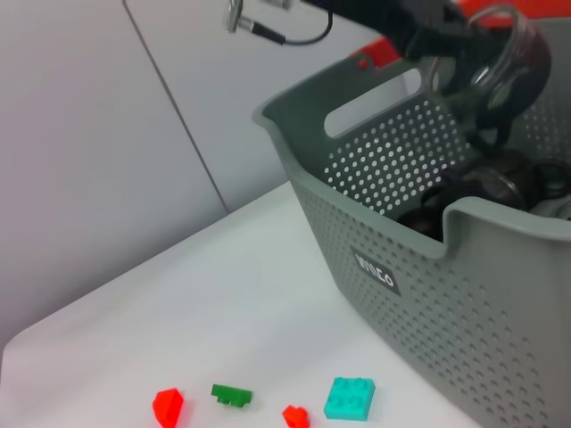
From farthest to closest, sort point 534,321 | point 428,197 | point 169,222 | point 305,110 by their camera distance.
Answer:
1. point 169,222
2. point 428,197
3. point 305,110
4. point 534,321

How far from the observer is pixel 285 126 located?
485mm

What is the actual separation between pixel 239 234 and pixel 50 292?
272mm

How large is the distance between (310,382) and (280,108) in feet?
0.775

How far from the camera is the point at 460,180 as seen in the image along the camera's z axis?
1.747 ft

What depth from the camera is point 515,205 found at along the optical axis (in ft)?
1.702

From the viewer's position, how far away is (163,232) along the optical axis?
78.4 cm

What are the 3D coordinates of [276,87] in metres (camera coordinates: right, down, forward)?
(-0.022, -0.188, 0.785)

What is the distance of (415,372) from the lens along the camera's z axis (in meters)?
0.414

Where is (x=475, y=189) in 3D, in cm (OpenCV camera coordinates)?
(17.7, -2.7, 52.0)

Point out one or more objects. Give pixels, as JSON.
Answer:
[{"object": "glass teacup", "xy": [499, 68]}]

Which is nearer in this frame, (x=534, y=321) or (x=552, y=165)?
(x=534, y=321)

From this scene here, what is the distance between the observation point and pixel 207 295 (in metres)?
0.621

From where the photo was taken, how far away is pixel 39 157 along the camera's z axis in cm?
68.3

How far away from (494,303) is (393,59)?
1.078 ft

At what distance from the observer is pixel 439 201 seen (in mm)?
546

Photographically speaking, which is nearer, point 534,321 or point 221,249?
point 534,321

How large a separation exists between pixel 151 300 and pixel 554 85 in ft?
1.615
